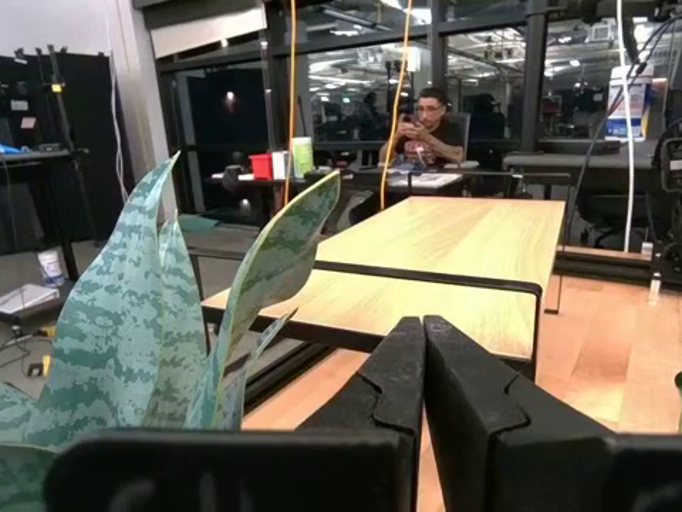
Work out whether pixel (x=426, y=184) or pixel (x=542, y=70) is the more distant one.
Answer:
pixel (x=426, y=184)
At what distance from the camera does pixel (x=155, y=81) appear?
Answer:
around 4346 mm
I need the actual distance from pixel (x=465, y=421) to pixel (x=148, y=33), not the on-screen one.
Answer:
around 4956 mm
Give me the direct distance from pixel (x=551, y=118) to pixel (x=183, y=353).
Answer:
around 1192 mm
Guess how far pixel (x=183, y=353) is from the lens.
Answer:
around 146 mm
